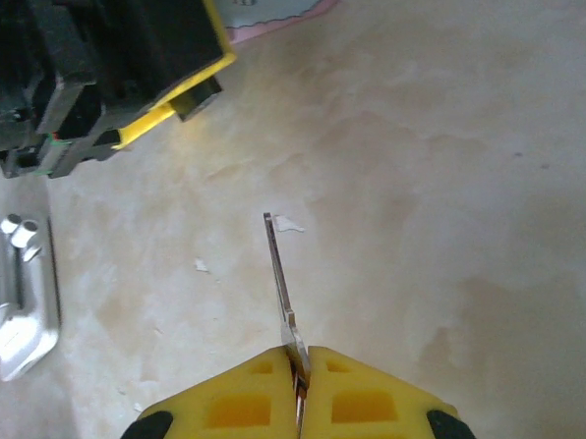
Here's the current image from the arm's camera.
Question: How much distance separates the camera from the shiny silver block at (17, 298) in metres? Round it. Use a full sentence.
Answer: From the lens, the shiny silver block at (17, 298) is about 0.26 m away.

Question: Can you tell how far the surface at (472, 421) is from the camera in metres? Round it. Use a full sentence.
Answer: The image puts the surface at (472, 421) at a depth of 0.11 m.

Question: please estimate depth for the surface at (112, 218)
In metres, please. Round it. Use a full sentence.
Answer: From where the picture was taken, the surface at (112, 218) is about 0.24 m away.

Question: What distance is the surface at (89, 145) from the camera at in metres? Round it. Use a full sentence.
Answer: From the viewpoint of this photo, the surface at (89, 145) is 0.15 m away.

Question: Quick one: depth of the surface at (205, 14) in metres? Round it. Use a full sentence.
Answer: The distance between the camera and the surface at (205, 14) comes out to 0.15 m.

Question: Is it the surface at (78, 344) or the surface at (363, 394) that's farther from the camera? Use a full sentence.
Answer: Checking the surface at (78, 344) against the surface at (363, 394), the farther from the camera turns out to be the surface at (78, 344).

